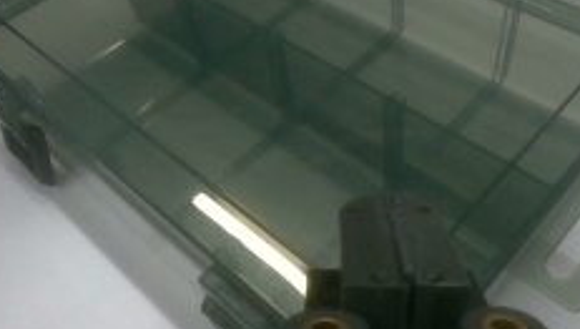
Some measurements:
[request] How far off is the surface at x=131, y=237 from whoever took this picture (inches)?
[reply] roughly 7.3 in
[request] The surface at x=546, y=179 vs the surface at x=453, y=119: is the first one farther from the camera? Write 1 for yes and 0 for no.
[reply] 0
[request] What is the direct line distance between the surface at x=453, y=119 and the surface at x=109, y=320 (inches)?
[reply] roughly 5.3 in
